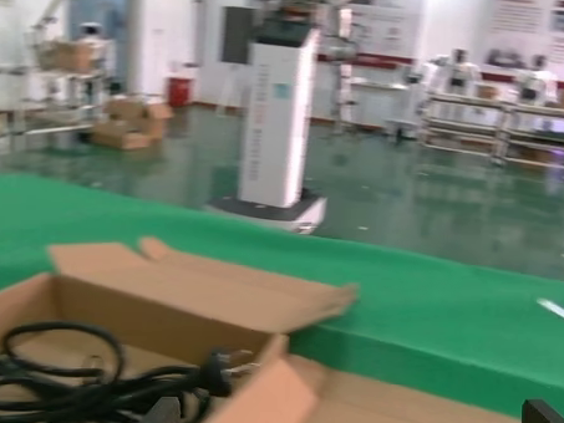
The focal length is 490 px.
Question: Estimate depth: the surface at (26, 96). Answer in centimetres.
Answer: Around 481.1 centimetres.

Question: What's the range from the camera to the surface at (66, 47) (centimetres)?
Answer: About 479.6 centimetres from the camera.

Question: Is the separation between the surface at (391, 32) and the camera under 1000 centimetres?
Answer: Yes.

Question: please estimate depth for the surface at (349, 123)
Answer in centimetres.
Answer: It's roughly 623.0 centimetres from the lens.

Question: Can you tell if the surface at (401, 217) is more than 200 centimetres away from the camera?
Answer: Yes.

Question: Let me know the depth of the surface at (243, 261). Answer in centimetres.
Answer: Roughly 70.4 centimetres from the viewpoint.

